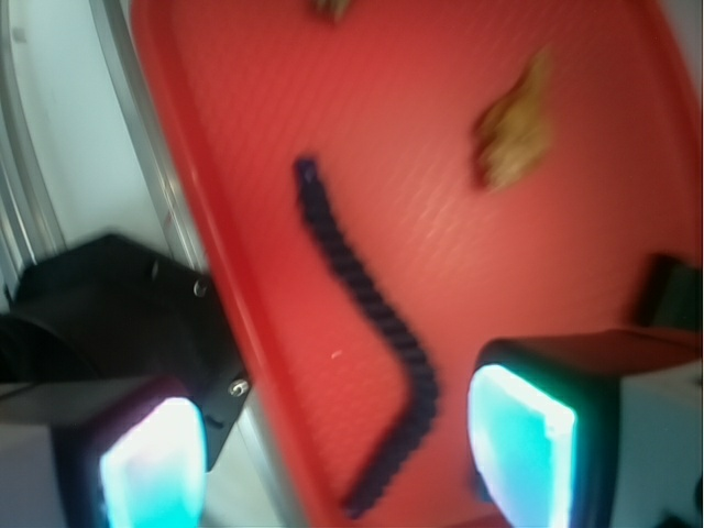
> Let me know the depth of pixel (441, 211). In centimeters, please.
18.6 cm
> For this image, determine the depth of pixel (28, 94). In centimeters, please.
19.0 cm
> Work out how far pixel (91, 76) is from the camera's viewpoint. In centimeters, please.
18.7 cm
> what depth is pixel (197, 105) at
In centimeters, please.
18.5 cm
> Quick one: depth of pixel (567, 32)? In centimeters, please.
17.1 cm
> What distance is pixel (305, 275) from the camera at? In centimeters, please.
19.4 cm
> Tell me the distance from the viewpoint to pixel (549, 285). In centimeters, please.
18.8 cm
